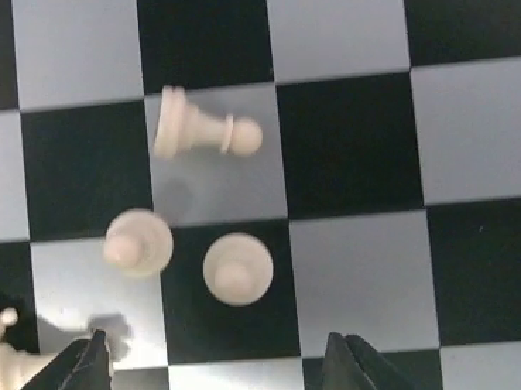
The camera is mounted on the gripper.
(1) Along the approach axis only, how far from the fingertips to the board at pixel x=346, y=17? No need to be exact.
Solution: around 0.06 metres
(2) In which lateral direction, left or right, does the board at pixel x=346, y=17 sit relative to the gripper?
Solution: right
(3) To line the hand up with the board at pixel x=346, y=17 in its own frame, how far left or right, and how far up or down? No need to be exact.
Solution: 0.03 metres right / 0.05 metres up
